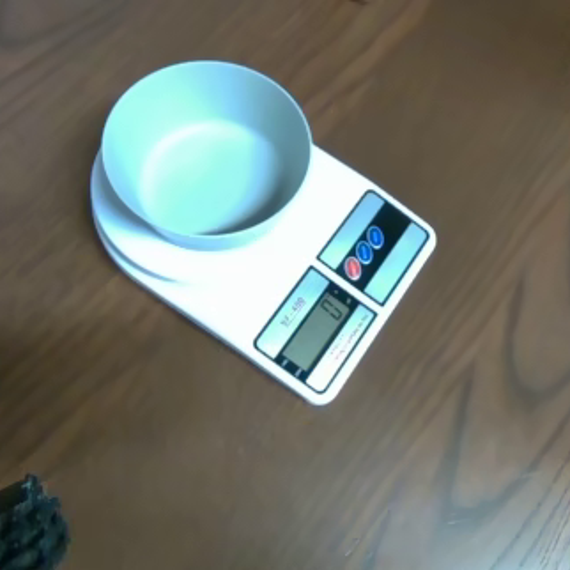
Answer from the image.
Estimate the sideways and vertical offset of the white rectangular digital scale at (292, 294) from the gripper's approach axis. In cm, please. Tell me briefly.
The gripper should go 2.8 cm left and 7.9 cm down.
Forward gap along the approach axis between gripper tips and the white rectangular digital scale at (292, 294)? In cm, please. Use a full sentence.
In the gripper's forward direction, the gap from the tips to the white rectangular digital scale at (292, 294) measures 27.3 cm.
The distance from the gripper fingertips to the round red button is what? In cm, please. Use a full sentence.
The distance separating the round red button from the fingertips is 30.4 cm.
